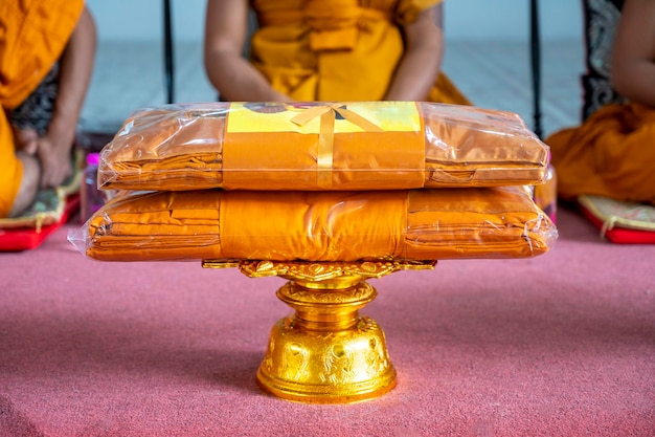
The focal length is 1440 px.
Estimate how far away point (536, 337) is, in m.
1.532
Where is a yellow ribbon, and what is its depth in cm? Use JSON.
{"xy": [330, 134], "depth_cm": 127.8}
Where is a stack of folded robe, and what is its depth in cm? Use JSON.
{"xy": [318, 186], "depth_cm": 127.1}
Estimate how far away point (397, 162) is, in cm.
126.6
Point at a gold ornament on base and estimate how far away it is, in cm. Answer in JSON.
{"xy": [325, 331], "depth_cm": 135.9}
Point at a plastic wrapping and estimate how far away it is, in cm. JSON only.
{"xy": [316, 224], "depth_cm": 128.5}
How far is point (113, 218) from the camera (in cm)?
129.6
